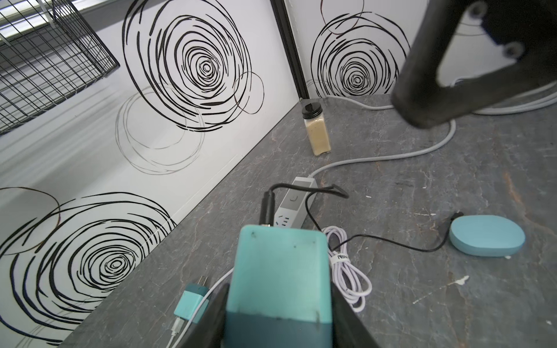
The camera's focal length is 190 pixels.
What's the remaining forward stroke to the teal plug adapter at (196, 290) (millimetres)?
Roughly 139 mm ahead of the tips.

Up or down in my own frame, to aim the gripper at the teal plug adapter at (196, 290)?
The gripper should go down.

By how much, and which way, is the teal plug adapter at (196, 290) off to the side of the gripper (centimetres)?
My estimate is 13.0 cm to the left.

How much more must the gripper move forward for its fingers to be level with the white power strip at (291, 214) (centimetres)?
Looks like 21.0 cm.

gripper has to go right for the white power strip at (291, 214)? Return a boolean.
True

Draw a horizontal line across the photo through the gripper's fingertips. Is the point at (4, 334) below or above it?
In the photo, the point at (4, 334) is below the gripper's fingertips.

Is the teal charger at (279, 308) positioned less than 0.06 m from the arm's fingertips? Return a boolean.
True

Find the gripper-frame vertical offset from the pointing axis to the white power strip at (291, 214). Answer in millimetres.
It's 120 mm down.

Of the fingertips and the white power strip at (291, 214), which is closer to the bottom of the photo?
The fingertips are closer to the bottom edge than the white power strip at (291, 214).

